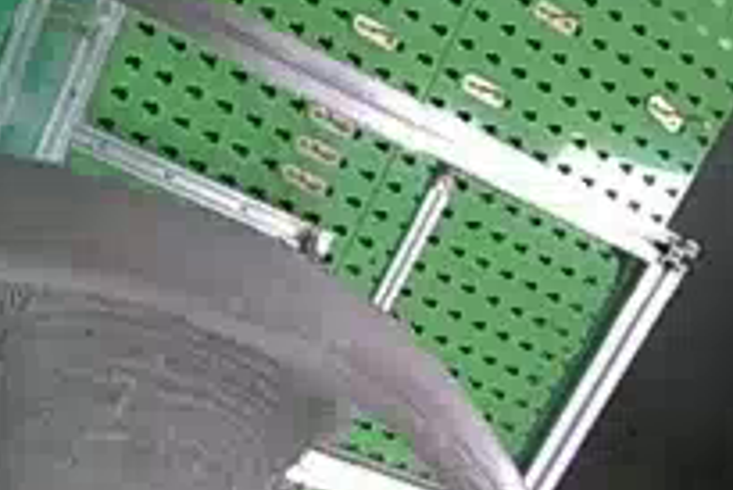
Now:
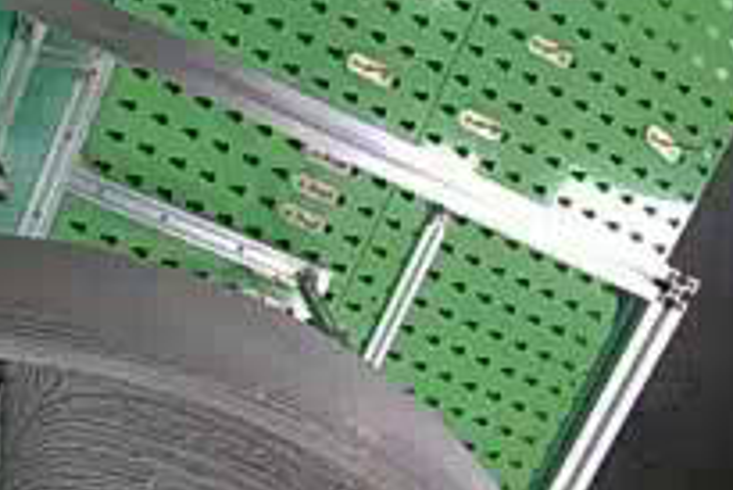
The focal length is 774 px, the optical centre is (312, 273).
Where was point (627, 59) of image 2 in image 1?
[632, 27]
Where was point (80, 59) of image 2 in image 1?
[88, 13]
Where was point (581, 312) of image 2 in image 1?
[577, 280]
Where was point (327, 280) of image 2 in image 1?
[327, 242]
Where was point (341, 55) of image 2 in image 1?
[346, 16]
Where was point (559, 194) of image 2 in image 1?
[559, 161]
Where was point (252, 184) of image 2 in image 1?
[254, 144]
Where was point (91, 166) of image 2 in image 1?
[95, 123]
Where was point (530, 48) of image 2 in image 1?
[536, 13]
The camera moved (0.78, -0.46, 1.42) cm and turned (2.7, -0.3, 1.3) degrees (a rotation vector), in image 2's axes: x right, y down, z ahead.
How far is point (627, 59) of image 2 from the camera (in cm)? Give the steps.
Same point in image 1: (632, 27)
Lens distortion: small
Without the rotation = (632, 27) rotated by (-2.7, 0.3, -1.3) degrees = (627, 59)
Shift in x = 627 - 627 = 0 px, too small to triangulate
Depth ≈ 125.1 cm
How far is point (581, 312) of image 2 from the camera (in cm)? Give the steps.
Same point in image 1: (577, 280)
Lens distortion: small
Without the rotation = (577, 280) rotated by (-2.7, 0.3, -1.3) degrees = (582, 310)
Shift in y = 310 - 312 = -2 px, too small to triangulate
Depth ≈ 134.3 cm
